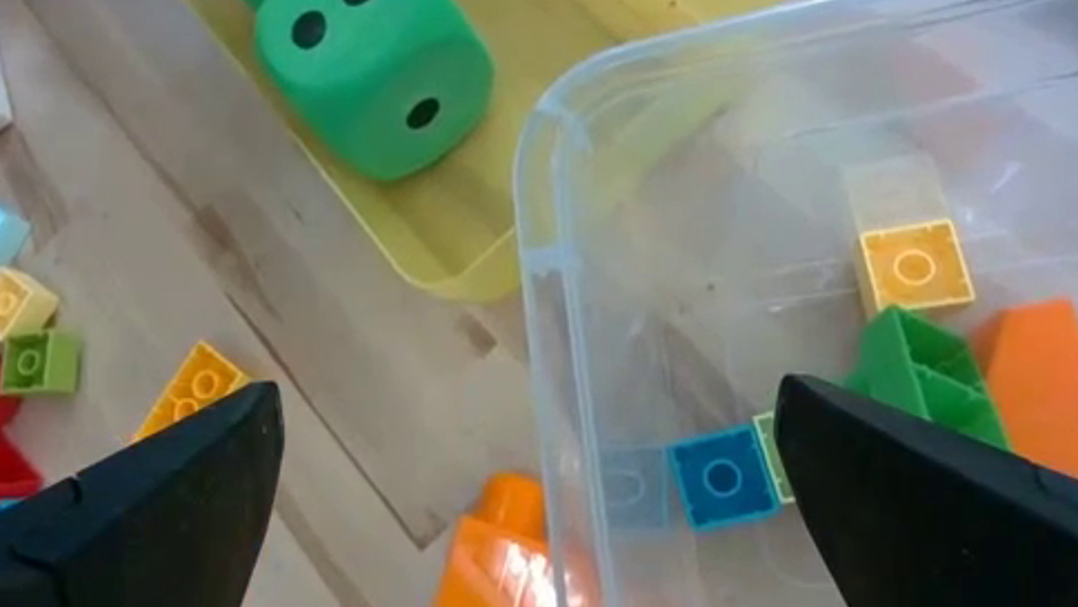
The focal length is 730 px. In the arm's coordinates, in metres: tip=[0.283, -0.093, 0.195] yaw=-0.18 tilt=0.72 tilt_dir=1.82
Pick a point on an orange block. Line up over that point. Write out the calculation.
Orange block: pixel (1047, 390)
Going straight down, the gripper lands at: (615, 450)
Offset right in the picture ≈ 0.123 m
Offset up in the picture ≈ 0.024 m
Picture right, in the arm's axes = (cos(yaw), sin(yaw)) = (cos(-0.18), sin(-0.18)) = (0.984, -0.179)
Picture up, in the arm's axes = (-sin(yaw), cos(yaw)) = (0.179, 0.984)
Move = offset right × picture right + offset up × picture up = 0.123 × (0.984, -0.179) + 0.024 × (0.179, 0.984) = (0.125, 0.002) m
Goal = tip + move = (0.283, -0.093) + (0.125, 0.002) = (0.408, -0.091) m
Length of the move = √(0.125² + 0.002²) = 0.125 m
Lined up to begin with (within 0.02 m)? 0.125 ≥ 0.02, so no
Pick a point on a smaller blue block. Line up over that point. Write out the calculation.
Smaller blue block: pixel (716, 459)
Going straight down, the gripper lands at: (615, 450)
Offset right in the picture ≈ 0.017 m
Offset up in the picture ≈ 0.005 m
Picture right, in the arm's axes = (cos(yaw), sin(yaw)) = (cos(-0.18), sin(-0.18)) = (0.984, -0.179)
Picture up, in the arm's axes = (-sin(yaw), cos(yaw)) = (0.179, 0.984)
Move = offset right × picture right + offset up × picture up = 0.017 × (0.984, -0.179) + 0.005 × (0.179, 0.984) = (0.018, 0.002) m
Goal = tip + move = (0.283, -0.093) + (0.018, 0.002) = (0.301, -0.091) m
Length of the move = √(0.018² + 0.002²) = 0.018 m
Lined up to begin with (within 0.02 m)? 0.018 < 0.02, so yes
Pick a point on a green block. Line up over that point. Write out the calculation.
Green block: pixel (376, 58)
Going straight down, the gripper lands at: (615, 450)
Offset right in the picture ≈ -0.096 m
Offset up in the picture ≈ 0.157 m
Picture right, in the arm's axes = (cos(yaw), sin(yaw)) = (cos(-0.18), sin(-0.18)) = (0.984, -0.179)
Picture up, in the arm's axes = (-sin(yaw), cos(yaw)) = (0.179, 0.984)
Move = offset right × picture right + offset up × picture up = -0.096 × (0.984, -0.179) + 0.157 × (0.179, 0.984) = (-0.066, 0.172) m
Goal = tip + move = (0.283, -0.093) + (-0.066, 0.172) = (0.217, 0.079) m
Length of the move = √((-0.066)² + 0.172²) = 0.184 m
Lined up to begin with (within 0.02 m)? 0.184 ≥ 0.02, so no
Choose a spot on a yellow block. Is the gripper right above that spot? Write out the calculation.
Yellow block: pixel (207, 379)
Going straight down, the gripper lands at: (615, 450)
Offset right in the picture ≈ -0.211 m
Offset up in the picture ≈ 0.045 m
Picture right, in the arm's axes = (cos(yaw), sin(yaw)) = (cos(-0.18), sin(-0.18)) = (0.984, -0.179)
Picture up, in the arm's axes = (-sin(yaw), cos(yaw)) = (0.179, 0.984)
Move = offset right × picture right + offset up × picture up = -0.211 × (0.984, -0.179) + 0.045 × (0.179, 0.984) = (-0.200, 0.082) m
Goal = tip + move = (0.283, -0.093) + (-0.200, 0.082) = (0.083, -0.011) m
Length of the move = √((-0.200)² + 0.082²) = 0.216 m
Lined up (within 0.02 m)? 0.216 ≥ 0.02, so no
